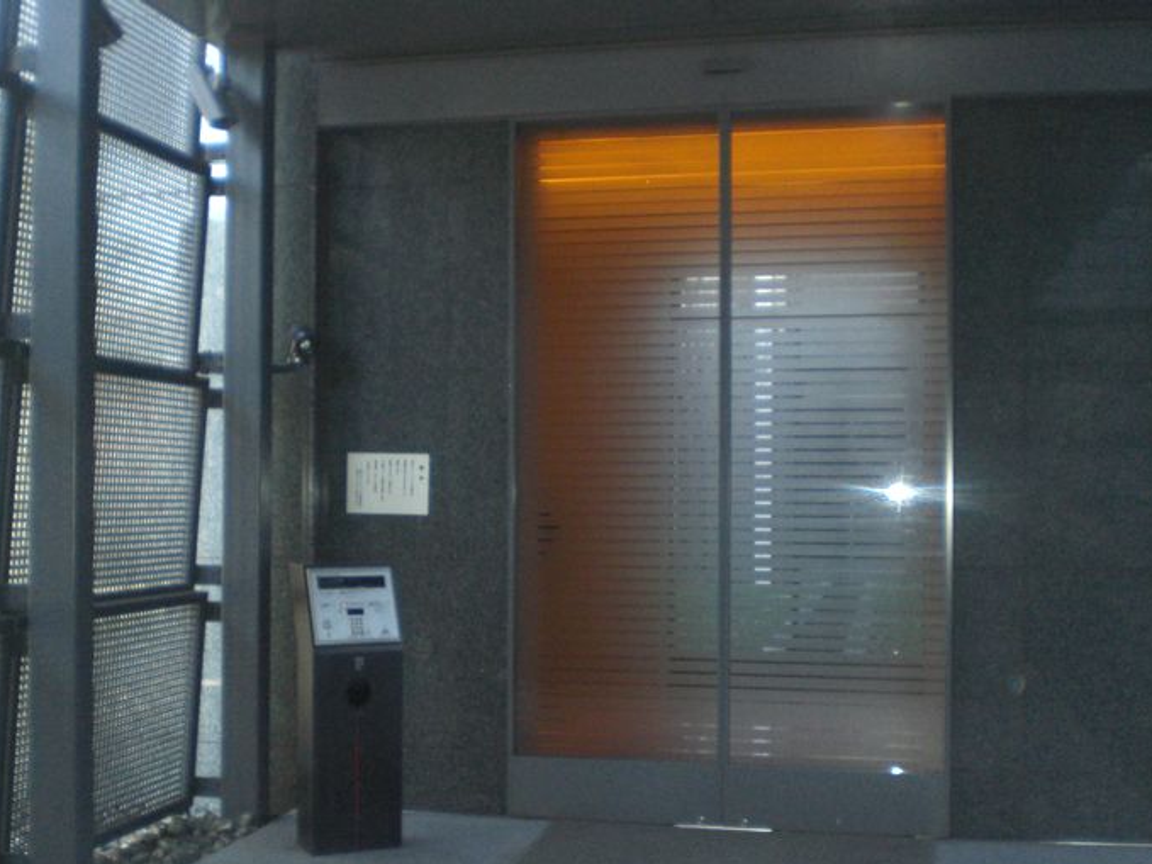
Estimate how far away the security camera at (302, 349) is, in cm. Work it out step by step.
Endpoints: (300, 327), (300, 367)
Physical size ~ 18.2 cm
Size in pixels = 367 - 327 = 40 px
Focal length ~ 1480 px
Depth = focal length * physical size / size in pixels = 1480 * 18.2 / 40 = 673.4 cm
